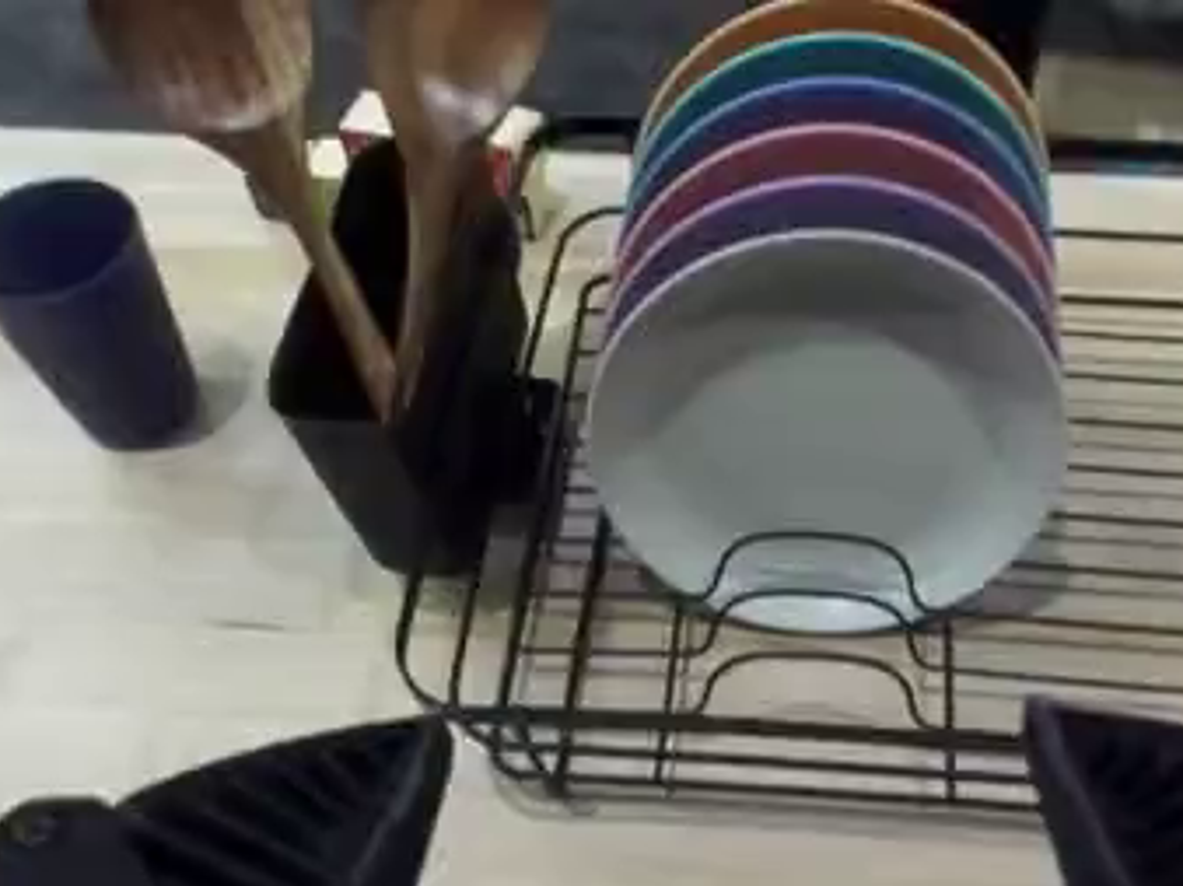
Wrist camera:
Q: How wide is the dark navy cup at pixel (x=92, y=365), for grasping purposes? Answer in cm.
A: 6.6
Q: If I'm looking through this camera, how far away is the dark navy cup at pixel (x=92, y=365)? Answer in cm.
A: 53.5
